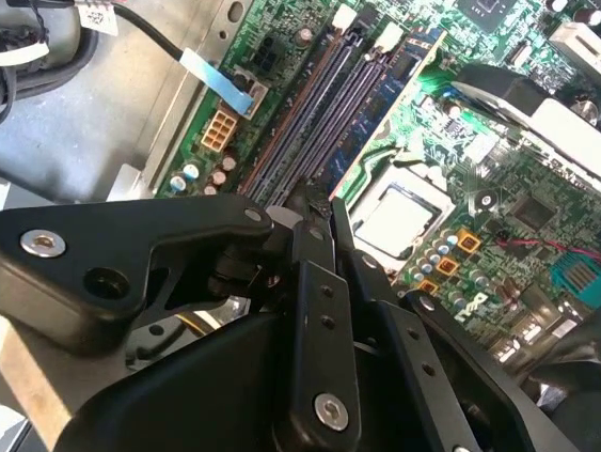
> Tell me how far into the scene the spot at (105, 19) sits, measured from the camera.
169 mm
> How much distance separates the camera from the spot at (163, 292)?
93 mm
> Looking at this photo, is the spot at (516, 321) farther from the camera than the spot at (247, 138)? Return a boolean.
true
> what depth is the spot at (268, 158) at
209 mm
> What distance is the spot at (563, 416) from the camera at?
199 mm
